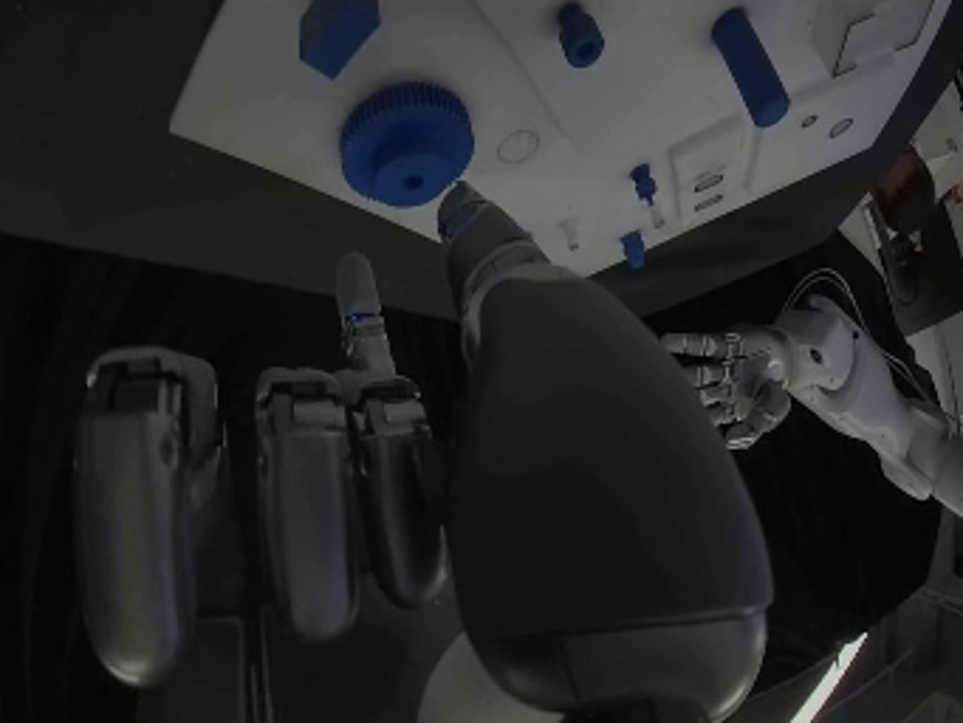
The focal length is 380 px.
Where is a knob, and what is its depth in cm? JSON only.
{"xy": [408, 145], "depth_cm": 14.7}
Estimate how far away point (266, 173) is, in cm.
17.2
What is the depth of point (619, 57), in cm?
12.8
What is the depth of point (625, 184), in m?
0.246
